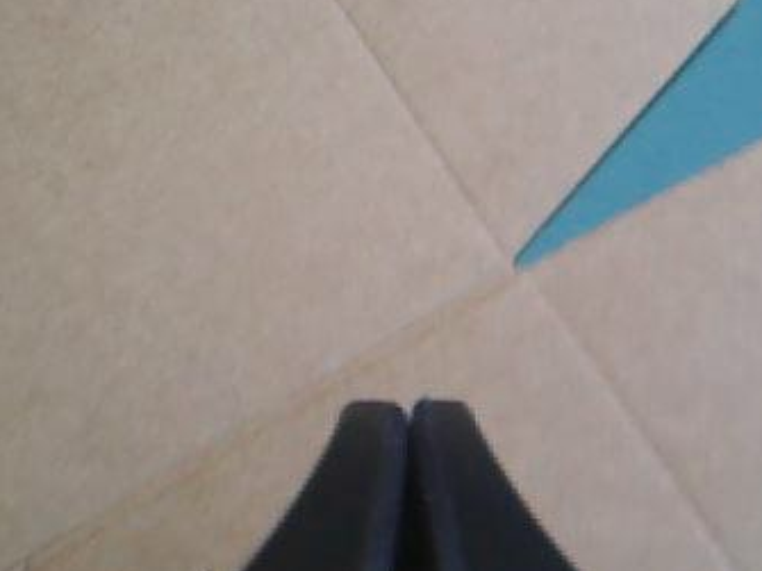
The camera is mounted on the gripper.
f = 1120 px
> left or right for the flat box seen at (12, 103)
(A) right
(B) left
B
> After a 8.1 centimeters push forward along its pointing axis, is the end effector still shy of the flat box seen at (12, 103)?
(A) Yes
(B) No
A
